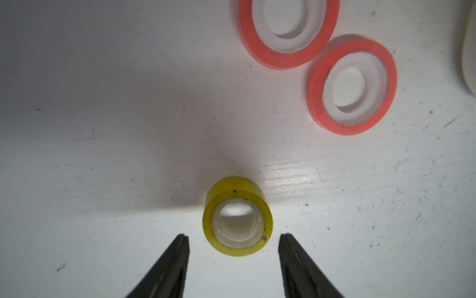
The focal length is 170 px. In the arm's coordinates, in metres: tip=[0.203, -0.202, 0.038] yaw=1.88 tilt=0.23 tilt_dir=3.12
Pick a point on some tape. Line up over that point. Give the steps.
Tape: pixel (230, 191)
Spot straight below the gripper: (233, 209)
Offset right in the picture ~ -0.002 m
Offset up in the picture ~ 0.023 m
Picture right, in the arm's axes = (cos(yaw), sin(yaw)) = (cos(1.88), sin(1.88)) = (-0.304, 0.953)
Picture up, in the arm's axes = (-sin(yaw), cos(yaw)) = (-0.953, -0.304)
Move = offset right * picture right + offset up * picture up = -0.002 * (-0.304, 0.953) + 0.023 * (-0.953, -0.304) = (-0.021, -0.009) m
New position = tip + move = (0.203, -0.202) + (-0.021, -0.009) = (0.182, -0.211) m
Distance to move = sqrt((-0.021)**2 + (-0.009)**2) = 0.023 m
Lined up to begin with (within 0.02 m)? 0.023 >= 0.02, so no
